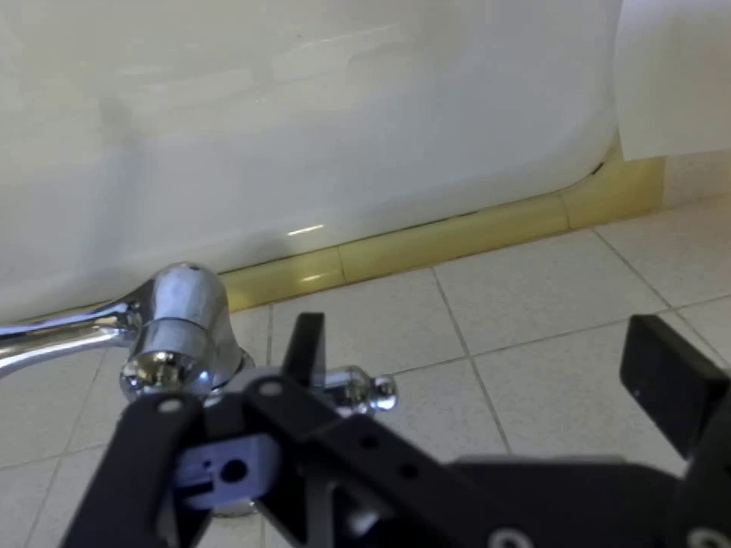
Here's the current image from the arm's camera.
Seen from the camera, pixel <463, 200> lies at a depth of 0.38 m.
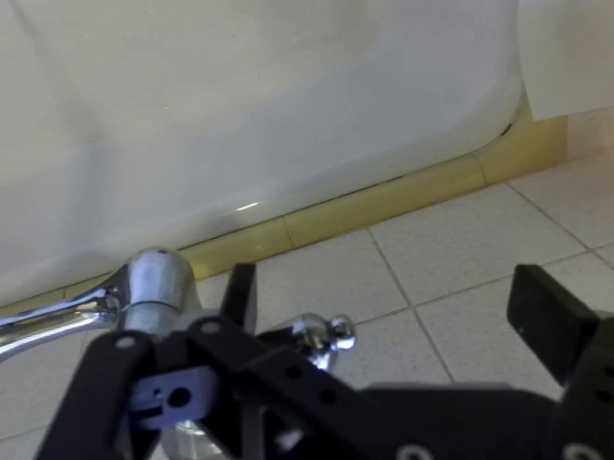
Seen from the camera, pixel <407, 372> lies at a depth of 0.24 m.
